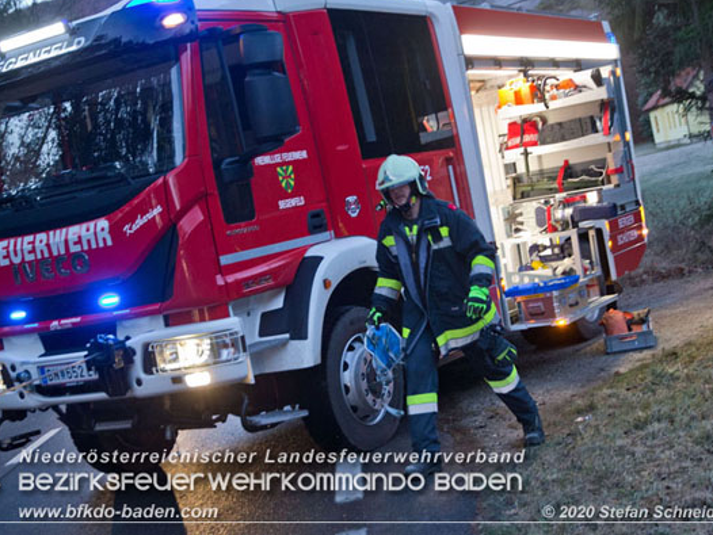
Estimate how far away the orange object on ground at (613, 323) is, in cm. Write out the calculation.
Endpoints: (601, 322), (627, 322)
Physical size: about 24.9 cm
Size in pixels = 627 - 601 = 26 px
Focal length: about 920 px
Distance from the camera = focal length * physical size / size in pixels = 920 * 24.9 / 26 = 881.1 cm
